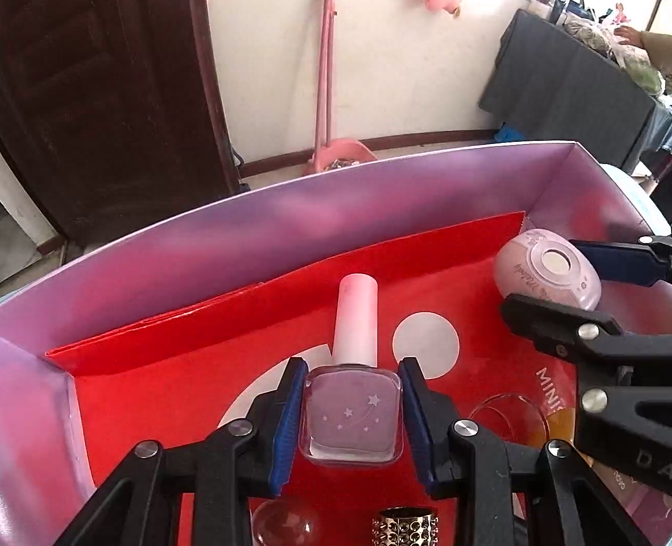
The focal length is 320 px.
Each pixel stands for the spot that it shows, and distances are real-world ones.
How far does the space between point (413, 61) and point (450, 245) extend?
1.127m

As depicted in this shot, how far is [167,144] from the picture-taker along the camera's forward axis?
0.678 meters

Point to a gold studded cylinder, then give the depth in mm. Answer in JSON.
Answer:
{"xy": [404, 545], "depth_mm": 80}

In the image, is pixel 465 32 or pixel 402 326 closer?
pixel 402 326

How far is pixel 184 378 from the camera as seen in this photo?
12.8cm

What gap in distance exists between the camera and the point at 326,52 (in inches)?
31.85

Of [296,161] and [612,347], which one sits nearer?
[612,347]

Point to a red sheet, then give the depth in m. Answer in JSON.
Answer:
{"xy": [158, 385], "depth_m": 0.125}

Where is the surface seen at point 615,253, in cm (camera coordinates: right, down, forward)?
(12.5, -1.1, 10.2)

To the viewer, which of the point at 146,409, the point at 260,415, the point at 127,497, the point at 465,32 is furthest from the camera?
the point at 465,32

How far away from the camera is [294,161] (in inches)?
47.32

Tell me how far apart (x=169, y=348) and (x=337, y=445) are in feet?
0.281

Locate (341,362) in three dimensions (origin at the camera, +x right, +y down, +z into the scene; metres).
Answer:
(0.002, 0.032, 0.110)

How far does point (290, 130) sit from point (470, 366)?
44.53 inches

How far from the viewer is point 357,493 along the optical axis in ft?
0.353

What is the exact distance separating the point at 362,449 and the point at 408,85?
4.122ft

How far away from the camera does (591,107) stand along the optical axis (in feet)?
2.252

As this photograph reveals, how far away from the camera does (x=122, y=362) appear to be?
120mm

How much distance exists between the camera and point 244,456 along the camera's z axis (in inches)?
2.67
